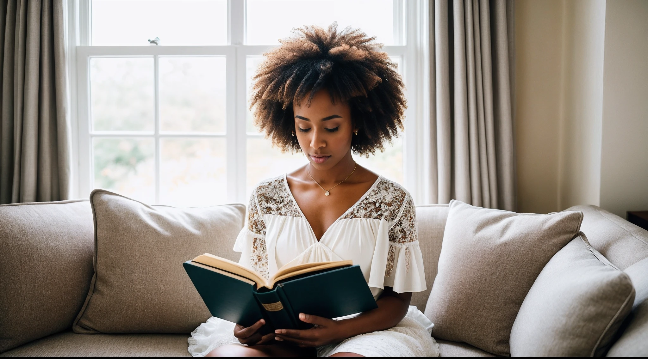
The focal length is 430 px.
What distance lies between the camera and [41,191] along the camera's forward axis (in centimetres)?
209

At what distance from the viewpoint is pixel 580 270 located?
111 centimetres

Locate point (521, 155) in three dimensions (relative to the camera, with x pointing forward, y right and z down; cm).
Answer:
(218, 101, -12)

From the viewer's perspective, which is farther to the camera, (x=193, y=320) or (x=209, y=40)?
(x=209, y=40)

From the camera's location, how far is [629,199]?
1853mm

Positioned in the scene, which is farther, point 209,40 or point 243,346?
point 209,40

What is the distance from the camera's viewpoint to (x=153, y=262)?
5.32ft

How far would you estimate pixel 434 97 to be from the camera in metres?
2.10

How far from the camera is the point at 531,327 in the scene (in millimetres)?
1136

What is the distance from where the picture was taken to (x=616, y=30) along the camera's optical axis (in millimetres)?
1794

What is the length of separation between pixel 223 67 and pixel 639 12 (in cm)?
193

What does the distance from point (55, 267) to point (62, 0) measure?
53.4 inches

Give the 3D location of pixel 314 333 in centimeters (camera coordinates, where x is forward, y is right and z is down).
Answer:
(112, -2, 41)

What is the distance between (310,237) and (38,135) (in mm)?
1610

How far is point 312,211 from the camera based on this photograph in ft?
4.60

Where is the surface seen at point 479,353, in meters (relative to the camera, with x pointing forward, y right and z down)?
(1.39, 0.51, 0.57)

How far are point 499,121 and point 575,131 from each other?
0.35m

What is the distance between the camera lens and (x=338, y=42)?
4.53ft

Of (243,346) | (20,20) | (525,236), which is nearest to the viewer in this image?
(243,346)

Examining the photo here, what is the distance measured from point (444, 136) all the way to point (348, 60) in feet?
2.97

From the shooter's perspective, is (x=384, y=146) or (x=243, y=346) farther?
(x=384, y=146)

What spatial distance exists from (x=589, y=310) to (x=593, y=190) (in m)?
1.10

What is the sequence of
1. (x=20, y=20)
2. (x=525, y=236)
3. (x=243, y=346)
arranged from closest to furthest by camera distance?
(x=243, y=346) < (x=525, y=236) < (x=20, y=20)
